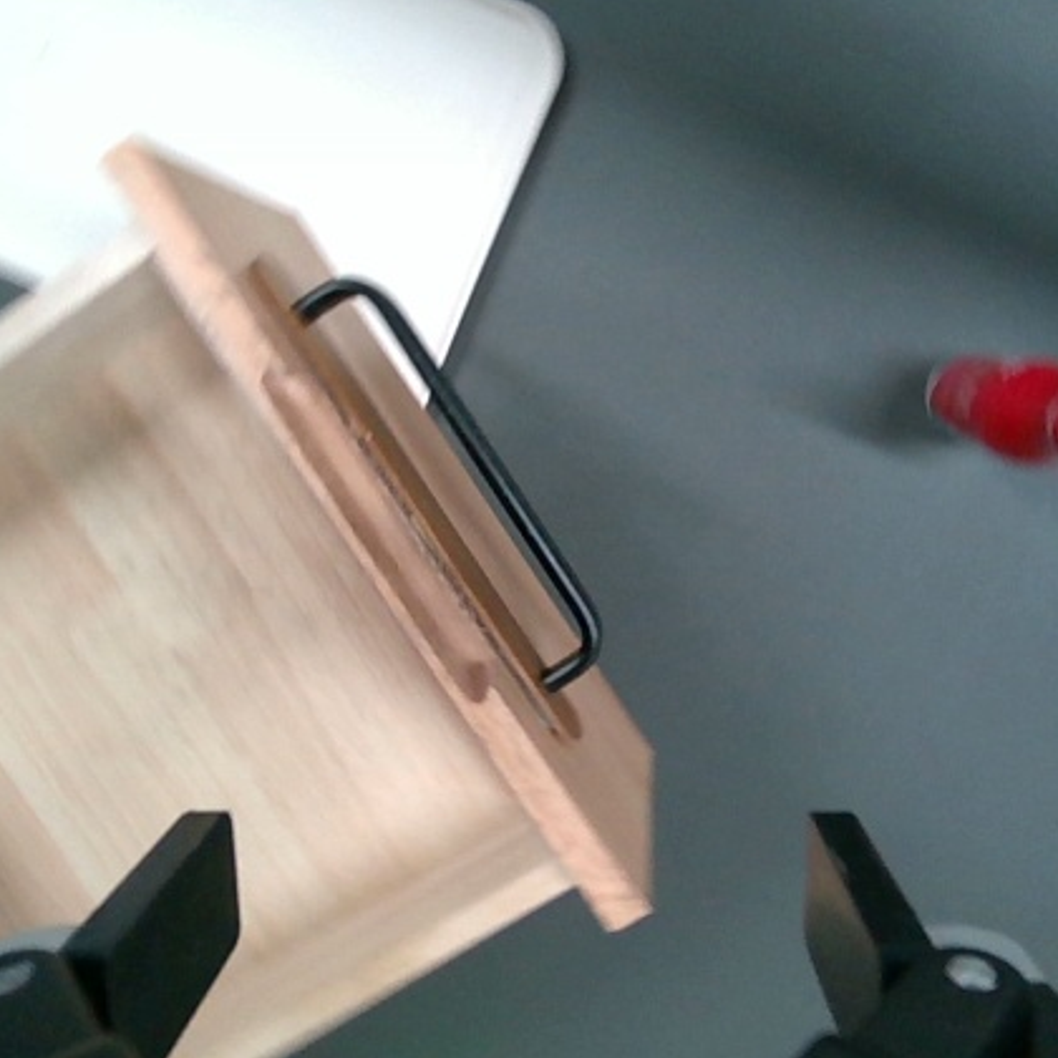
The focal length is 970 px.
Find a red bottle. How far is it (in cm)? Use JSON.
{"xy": [1031, 409], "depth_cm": 43.1}
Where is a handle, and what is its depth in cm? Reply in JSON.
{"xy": [326, 295], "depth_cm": 34.2}
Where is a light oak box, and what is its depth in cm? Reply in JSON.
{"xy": [147, 560], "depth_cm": 42.2}
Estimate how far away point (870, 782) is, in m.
0.616
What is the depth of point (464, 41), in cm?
57.0
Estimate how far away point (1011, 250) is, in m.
0.557
